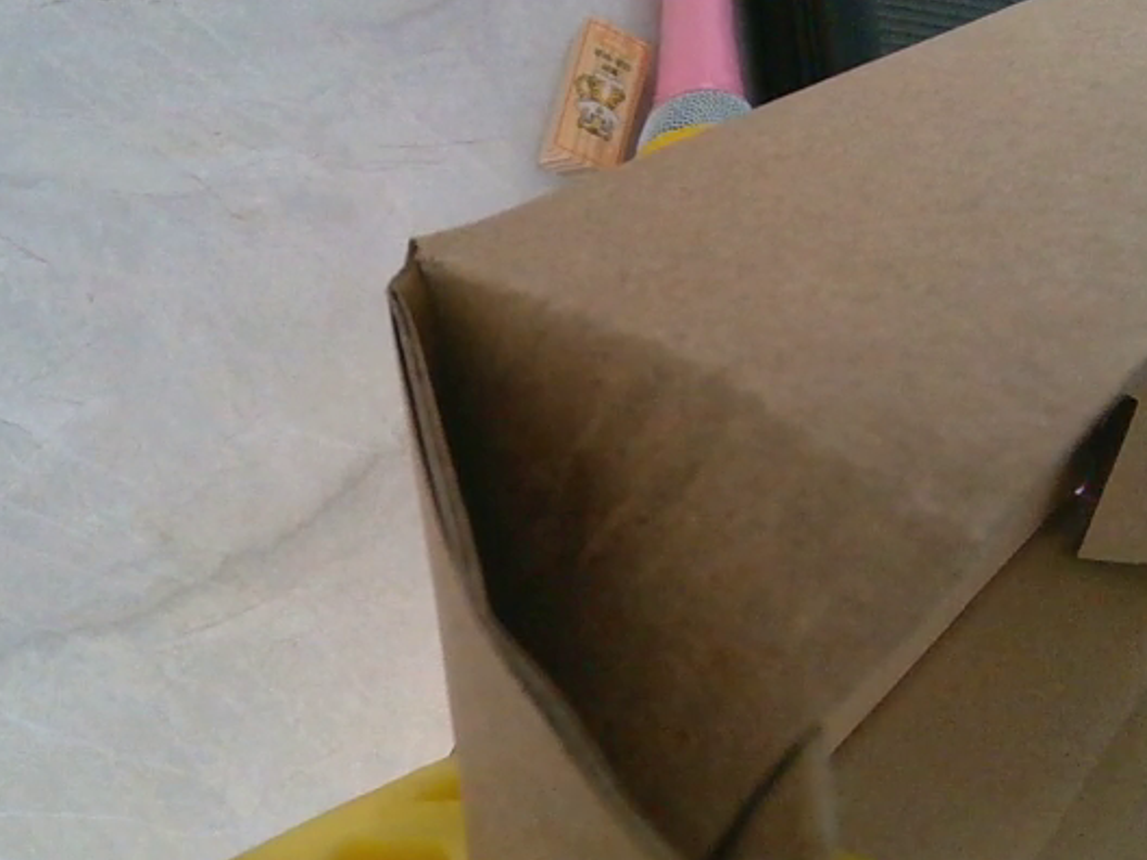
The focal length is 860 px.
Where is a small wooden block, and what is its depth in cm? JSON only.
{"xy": [598, 107], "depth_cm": 32.7}
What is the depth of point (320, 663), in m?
0.288
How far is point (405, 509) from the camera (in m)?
0.303
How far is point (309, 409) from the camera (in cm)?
29.5
